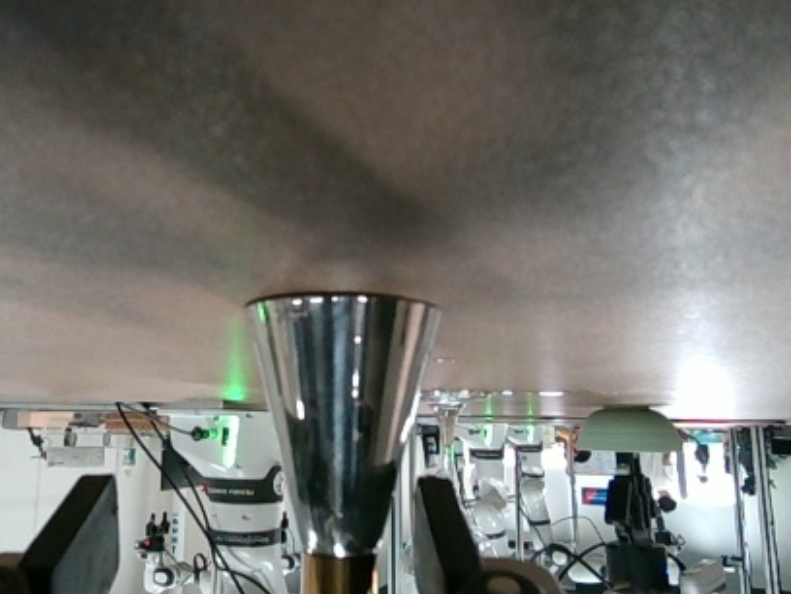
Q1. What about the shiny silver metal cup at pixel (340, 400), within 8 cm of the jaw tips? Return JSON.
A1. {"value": true}

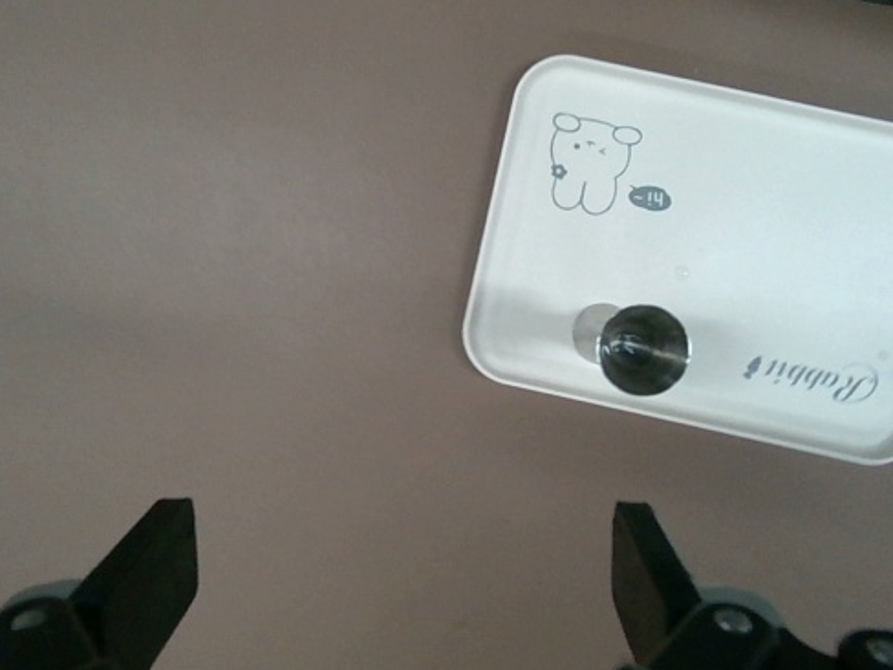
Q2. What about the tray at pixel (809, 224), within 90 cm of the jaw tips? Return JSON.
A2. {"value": true}

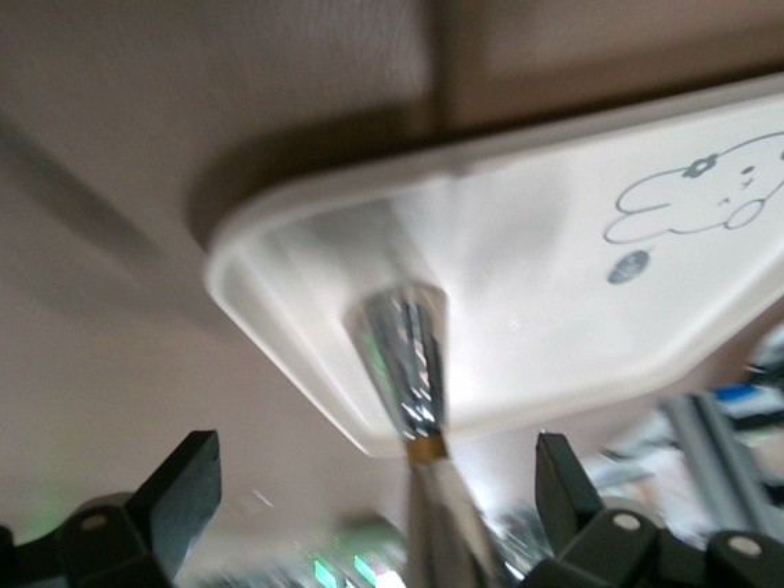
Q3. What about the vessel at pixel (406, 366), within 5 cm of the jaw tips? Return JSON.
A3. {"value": true}

